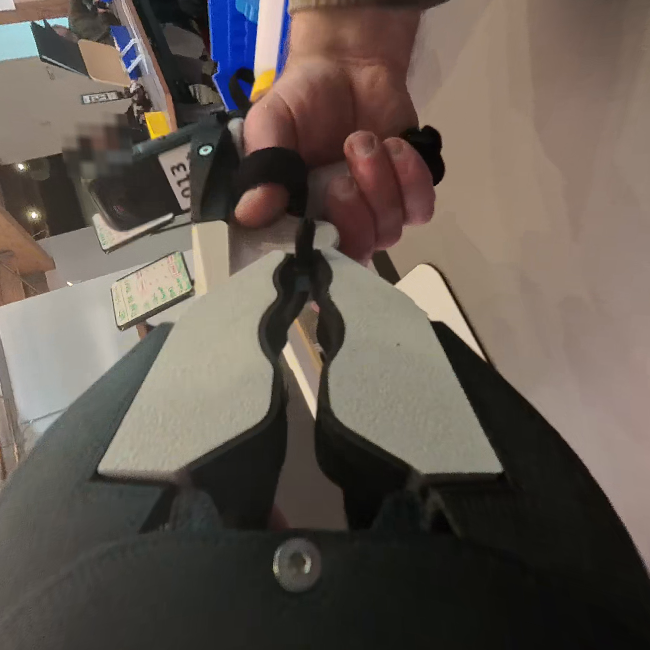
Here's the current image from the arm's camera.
**What's the depth of the surface at (440, 339) in this frame, in cm?**
Roughly 9.1 cm.

**What's the depth of the surface at (250, 319) in this frame, in cm?**
Roughly 9.4 cm.

**What's the depth of the surface at (361, 272) in this frame, in cm?**
Roughly 11.3 cm.

**What's the depth of the surface at (326, 553) in this frame, in cm?**
Roughly 5.3 cm.

